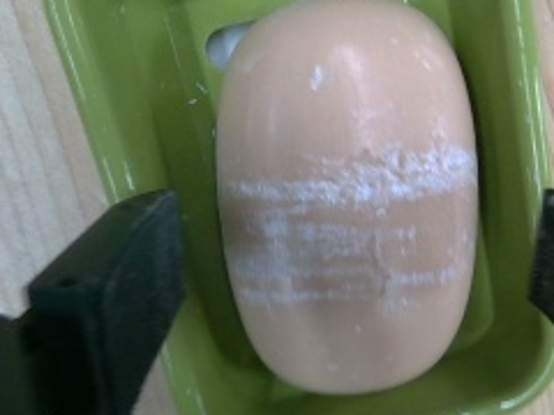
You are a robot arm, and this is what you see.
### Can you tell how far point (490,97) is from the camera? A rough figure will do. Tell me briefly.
Point (490,97) has a depth from the camera of 4 inches.

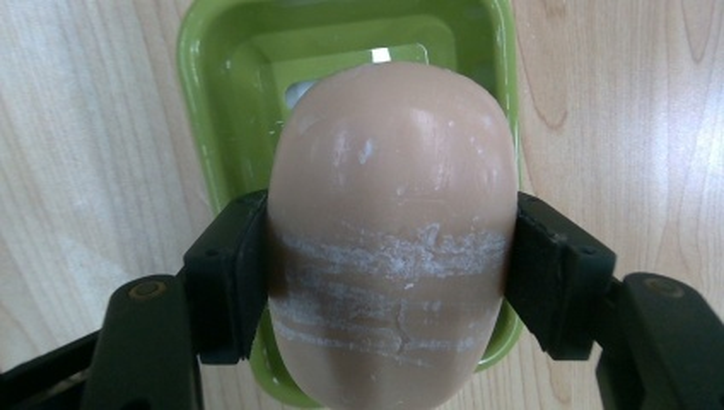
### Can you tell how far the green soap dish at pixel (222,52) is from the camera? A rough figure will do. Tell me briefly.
The green soap dish at pixel (222,52) has a depth from the camera of 4 inches.

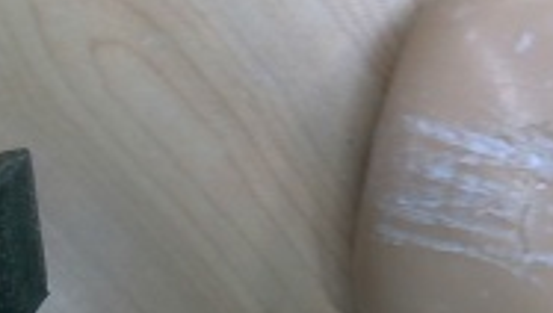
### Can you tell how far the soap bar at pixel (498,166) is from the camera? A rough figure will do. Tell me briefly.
The soap bar at pixel (498,166) has a depth from the camera of 5 inches.

